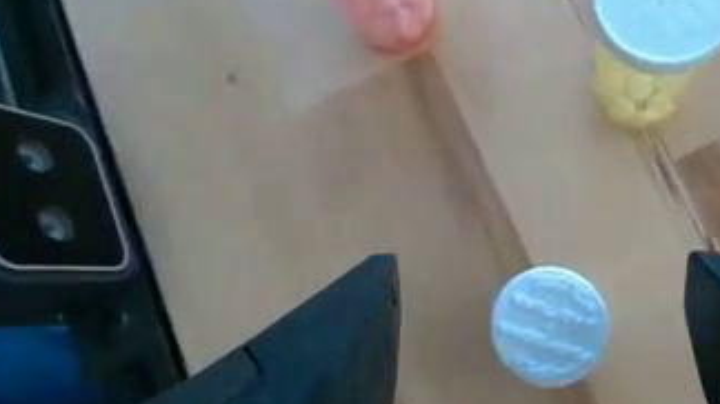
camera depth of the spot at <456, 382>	18.1 centimeters
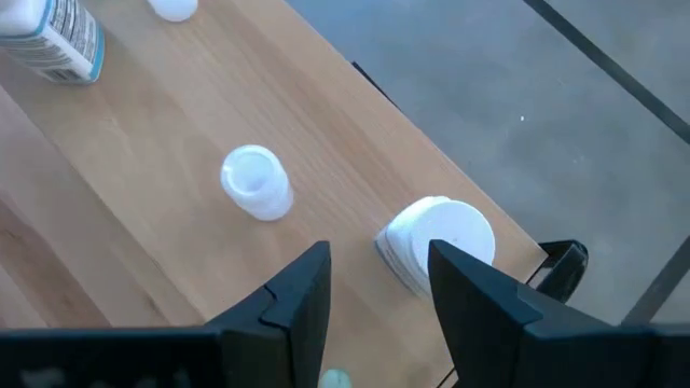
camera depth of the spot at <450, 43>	142.9 centimeters
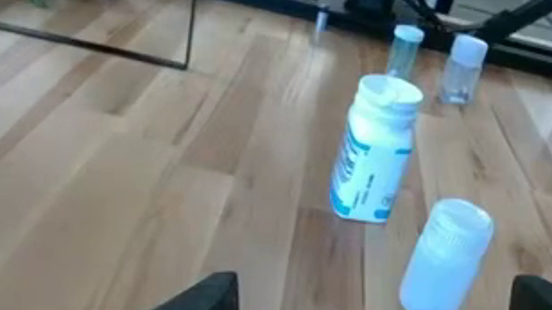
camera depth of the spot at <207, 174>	38.5 centimeters
